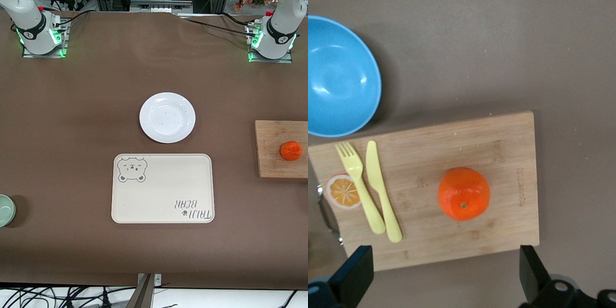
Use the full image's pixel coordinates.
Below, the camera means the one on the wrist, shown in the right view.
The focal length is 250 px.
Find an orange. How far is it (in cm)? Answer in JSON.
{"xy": [464, 193], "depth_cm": 33.0}
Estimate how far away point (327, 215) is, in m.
0.403
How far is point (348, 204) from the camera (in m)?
0.382
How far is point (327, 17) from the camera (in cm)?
31.3
